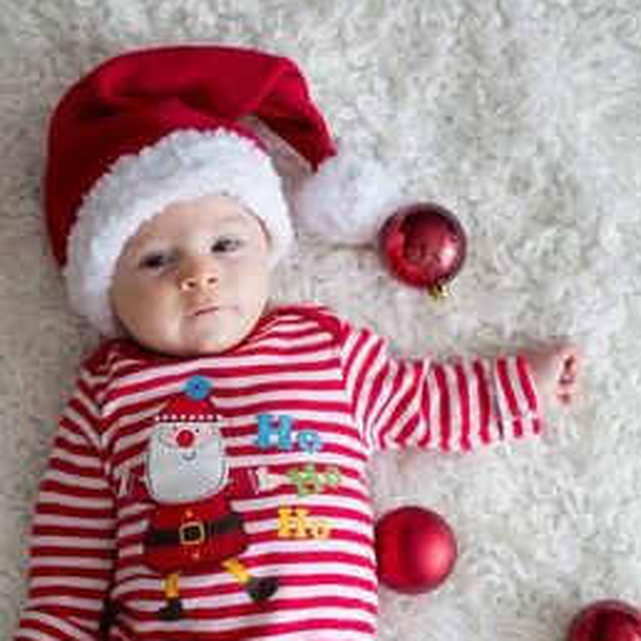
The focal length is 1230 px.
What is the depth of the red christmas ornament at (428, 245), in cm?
127.1
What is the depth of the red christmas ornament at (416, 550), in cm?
124.3
